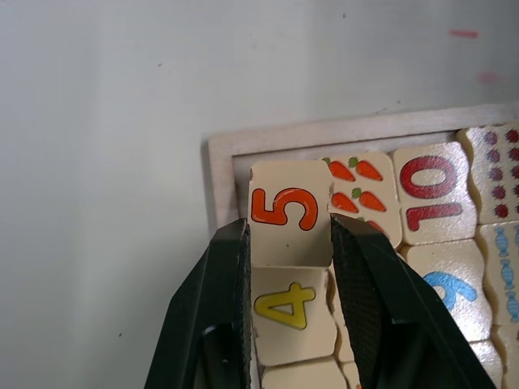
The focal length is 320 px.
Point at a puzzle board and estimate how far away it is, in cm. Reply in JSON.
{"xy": [433, 186], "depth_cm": 11.4}
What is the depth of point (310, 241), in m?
0.096
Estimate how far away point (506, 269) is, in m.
0.113
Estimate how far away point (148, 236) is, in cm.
11.4
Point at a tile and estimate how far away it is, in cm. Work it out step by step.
Position in the image: (439, 210)
Opposite edges: (428, 146), (441, 241)
Size in the image = √((441 - 428)² + (241 - 146)²) = 96 px
Actual size ≈ 3.5 cm
Distance = focal length × actual size / size in the image = 320 × 3.5 / 96 = 11.7 cm
